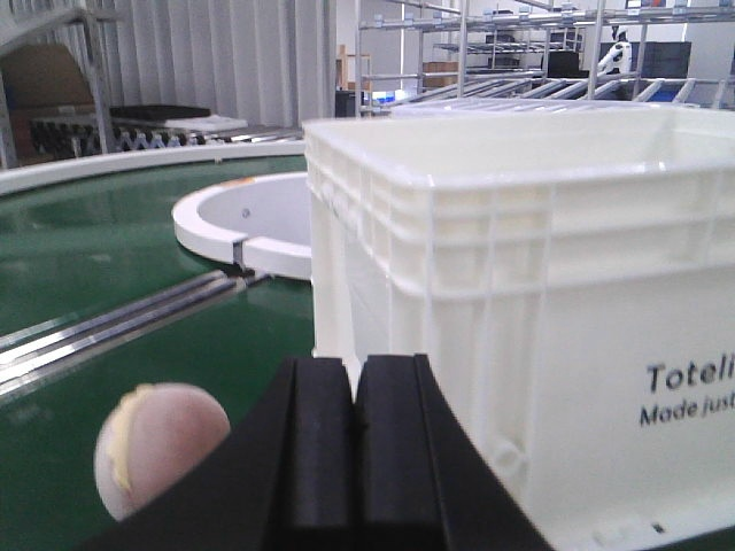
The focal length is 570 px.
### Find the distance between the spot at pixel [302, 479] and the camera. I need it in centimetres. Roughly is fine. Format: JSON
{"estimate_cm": 8}

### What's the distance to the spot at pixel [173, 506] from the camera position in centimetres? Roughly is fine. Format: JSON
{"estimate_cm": 7}

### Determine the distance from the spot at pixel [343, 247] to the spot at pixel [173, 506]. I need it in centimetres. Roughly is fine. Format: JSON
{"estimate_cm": 38}

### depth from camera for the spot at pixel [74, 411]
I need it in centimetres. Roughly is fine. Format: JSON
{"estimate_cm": 47}

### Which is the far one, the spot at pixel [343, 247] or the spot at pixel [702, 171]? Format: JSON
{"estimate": "spot at pixel [343, 247]"}

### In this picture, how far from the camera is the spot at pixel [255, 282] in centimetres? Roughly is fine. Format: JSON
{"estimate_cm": 75}

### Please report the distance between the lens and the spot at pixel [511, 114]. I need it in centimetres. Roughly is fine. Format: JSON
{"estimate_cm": 53}

